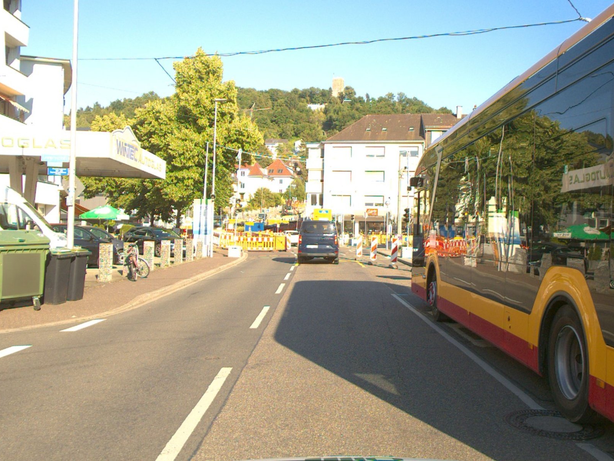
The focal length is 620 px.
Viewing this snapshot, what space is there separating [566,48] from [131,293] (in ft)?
38.5

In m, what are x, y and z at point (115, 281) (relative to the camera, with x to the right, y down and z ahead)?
(-5.36, 1.34, 17.48)

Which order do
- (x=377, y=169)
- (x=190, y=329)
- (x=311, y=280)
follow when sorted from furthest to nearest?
(x=377, y=169)
(x=311, y=280)
(x=190, y=329)

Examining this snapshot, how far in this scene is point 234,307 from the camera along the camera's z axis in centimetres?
1257

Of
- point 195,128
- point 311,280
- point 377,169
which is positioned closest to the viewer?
point 311,280

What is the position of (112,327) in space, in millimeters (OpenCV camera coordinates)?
(-3182, 1512, 10213)

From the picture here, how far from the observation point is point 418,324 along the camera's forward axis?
1032 cm

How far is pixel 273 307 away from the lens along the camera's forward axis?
12627 mm

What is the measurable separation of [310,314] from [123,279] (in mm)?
8559

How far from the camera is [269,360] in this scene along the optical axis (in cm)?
745

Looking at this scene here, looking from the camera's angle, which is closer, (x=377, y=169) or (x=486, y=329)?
(x=486, y=329)

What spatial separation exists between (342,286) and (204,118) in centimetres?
2985

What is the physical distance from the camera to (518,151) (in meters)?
6.62

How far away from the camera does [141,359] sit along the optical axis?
24.3 feet

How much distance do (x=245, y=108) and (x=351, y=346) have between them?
39055 millimetres

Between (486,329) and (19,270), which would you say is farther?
(19,270)

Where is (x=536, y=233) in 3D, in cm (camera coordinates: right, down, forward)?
(225, 3, 603)

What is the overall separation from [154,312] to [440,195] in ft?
19.8

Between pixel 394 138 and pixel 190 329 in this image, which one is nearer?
pixel 190 329

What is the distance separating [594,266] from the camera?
4872 mm

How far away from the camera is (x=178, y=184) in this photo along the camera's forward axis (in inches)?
1737

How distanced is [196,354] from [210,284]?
1102cm

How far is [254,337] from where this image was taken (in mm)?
9136
